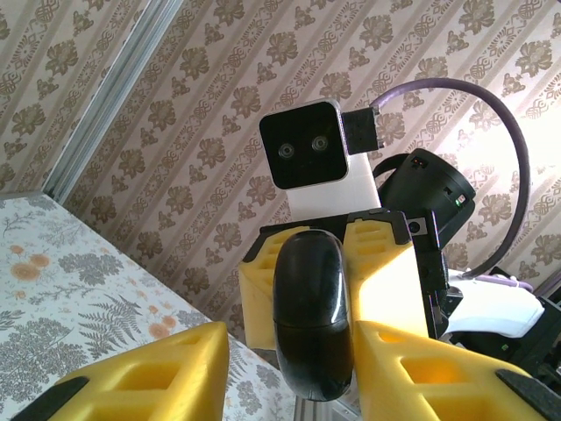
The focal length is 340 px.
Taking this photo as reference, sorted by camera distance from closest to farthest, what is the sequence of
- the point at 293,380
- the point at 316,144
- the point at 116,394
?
the point at 116,394, the point at 293,380, the point at 316,144

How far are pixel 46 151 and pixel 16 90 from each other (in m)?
0.178

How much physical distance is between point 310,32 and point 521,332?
0.640 metres

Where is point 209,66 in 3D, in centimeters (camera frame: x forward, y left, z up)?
(74.2, 16.3, 31.6)

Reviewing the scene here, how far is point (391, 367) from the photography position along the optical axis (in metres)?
0.068

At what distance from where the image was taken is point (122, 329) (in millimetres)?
575

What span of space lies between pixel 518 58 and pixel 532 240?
0.374 m

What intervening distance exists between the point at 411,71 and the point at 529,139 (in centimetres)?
27.7

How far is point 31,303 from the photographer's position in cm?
50.8

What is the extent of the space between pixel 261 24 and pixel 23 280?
25.43 inches

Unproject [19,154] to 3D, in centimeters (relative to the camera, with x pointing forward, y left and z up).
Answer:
(67.2, 52.5, 11.2)

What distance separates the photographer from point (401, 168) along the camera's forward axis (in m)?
0.250

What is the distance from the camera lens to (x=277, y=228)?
18.1cm

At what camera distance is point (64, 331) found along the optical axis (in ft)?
1.645

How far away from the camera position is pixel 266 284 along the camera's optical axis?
118 millimetres

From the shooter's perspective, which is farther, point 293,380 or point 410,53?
point 410,53

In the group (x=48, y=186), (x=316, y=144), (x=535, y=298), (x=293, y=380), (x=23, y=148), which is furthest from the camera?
(x=48, y=186)

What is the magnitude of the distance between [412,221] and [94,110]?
0.794 meters

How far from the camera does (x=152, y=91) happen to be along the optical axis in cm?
76.5

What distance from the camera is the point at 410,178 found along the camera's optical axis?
0.240m

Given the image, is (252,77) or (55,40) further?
(252,77)

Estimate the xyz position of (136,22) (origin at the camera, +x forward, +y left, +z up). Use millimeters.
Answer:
(711, 310, 397)

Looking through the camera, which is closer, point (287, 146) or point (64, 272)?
point (287, 146)
